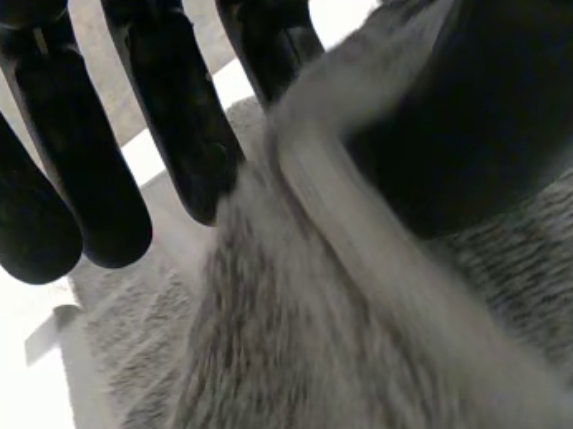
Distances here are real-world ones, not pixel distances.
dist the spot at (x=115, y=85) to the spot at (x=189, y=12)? Roughly 3.9 inches
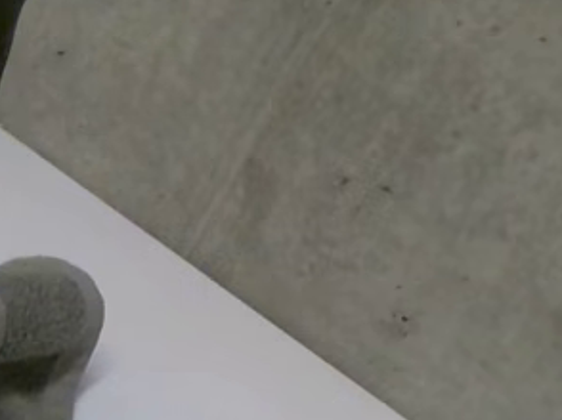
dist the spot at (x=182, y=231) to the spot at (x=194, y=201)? Roughly 1.3 inches
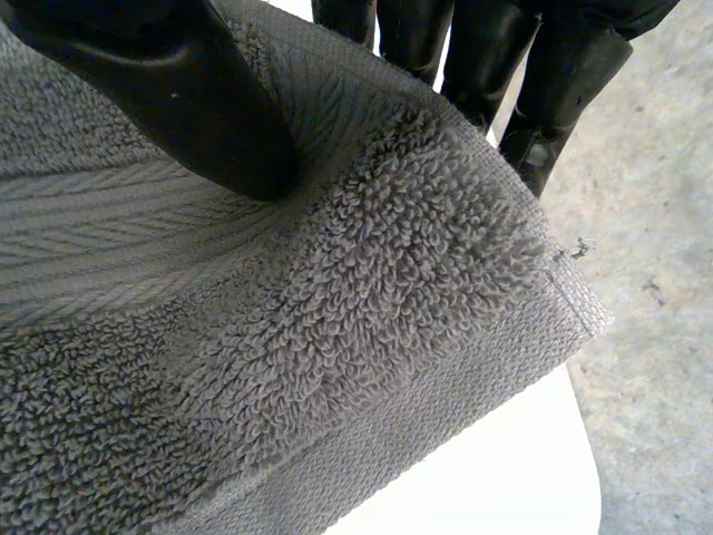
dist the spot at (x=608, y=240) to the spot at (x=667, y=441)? Roughly 8.9 inches
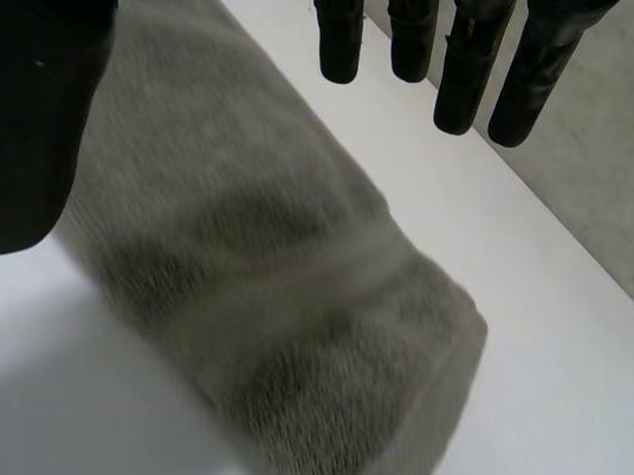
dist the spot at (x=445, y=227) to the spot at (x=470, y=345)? Roughly 4.9 inches
